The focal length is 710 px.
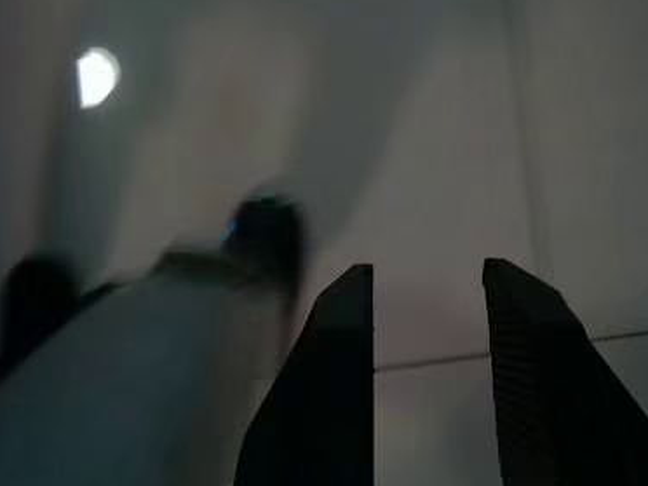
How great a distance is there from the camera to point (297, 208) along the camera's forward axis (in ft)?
2.057

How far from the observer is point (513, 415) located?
8.8 centimetres

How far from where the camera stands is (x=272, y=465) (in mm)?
72

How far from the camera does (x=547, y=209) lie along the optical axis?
2.050 feet

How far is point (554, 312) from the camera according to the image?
0.087 m

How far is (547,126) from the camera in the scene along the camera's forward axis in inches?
24.45

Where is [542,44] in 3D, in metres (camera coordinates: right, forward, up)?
(0.198, 0.617, 0.180)

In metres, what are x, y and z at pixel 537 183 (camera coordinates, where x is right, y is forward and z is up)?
(0.192, 0.623, 0.053)

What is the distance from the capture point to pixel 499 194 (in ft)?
2.037

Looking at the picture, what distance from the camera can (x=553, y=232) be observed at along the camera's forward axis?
0.626 meters

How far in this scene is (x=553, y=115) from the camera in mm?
621
